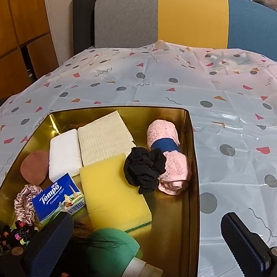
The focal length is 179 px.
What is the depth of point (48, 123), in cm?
32.2
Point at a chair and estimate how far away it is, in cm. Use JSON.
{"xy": [188, 19], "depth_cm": 69.8}
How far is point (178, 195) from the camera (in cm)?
23.9
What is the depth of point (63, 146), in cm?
28.7
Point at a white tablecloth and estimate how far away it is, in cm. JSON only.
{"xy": [248, 120], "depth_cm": 36.0}
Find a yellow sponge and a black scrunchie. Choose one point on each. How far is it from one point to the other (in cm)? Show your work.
Yellow sponge: pixel (113, 193), depth ≈ 21.1 cm
Black scrunchie: pixel (145, 167), depth ≈ 19.4 cm
Difference across the image ≈ 5.1 cm
Depth difference = 21.1 − 19.4 = 1.7 cm
Straight-line distance = √(difference across the image² + depth difference²) = √(5.1² + 1.7²) = 5.4 cm
